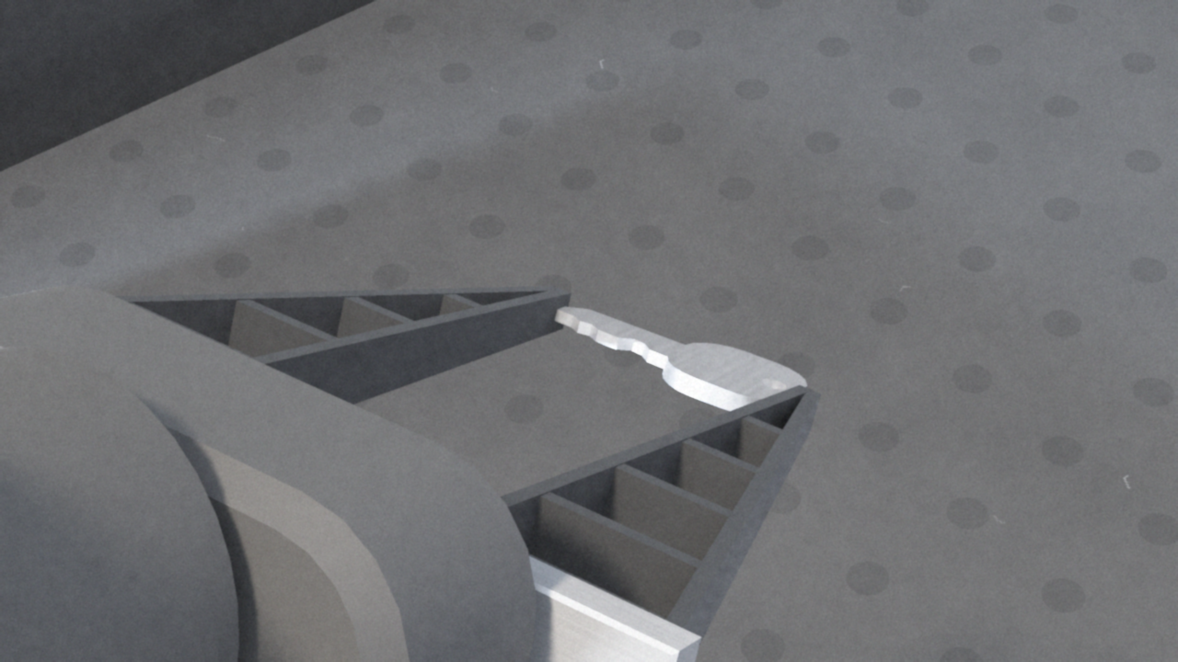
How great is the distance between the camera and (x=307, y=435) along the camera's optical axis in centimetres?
21.6

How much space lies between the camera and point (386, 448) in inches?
8.57

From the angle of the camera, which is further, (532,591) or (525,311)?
(525,311)

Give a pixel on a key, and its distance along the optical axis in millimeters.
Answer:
(690,363), 322 millimeters

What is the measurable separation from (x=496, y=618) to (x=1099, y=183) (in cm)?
56.7

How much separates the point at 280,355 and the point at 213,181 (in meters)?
0.505

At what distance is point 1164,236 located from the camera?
72.0 cm

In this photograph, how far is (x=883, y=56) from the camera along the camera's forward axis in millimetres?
798

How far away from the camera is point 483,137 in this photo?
777 millimetres

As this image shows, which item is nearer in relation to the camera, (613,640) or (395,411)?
(613,640)

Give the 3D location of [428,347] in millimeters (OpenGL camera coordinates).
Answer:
(-23, -2, -304)

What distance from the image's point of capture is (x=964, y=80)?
786mm

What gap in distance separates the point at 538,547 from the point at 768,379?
8.1 centimetres

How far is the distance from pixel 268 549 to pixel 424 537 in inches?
0.60

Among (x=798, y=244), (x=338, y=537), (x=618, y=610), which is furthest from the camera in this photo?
(x=798, y=244)

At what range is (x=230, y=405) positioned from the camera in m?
0.219

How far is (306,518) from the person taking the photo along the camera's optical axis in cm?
20.1

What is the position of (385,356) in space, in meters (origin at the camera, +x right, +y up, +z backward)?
(-0.028, -0.004, -0.295)
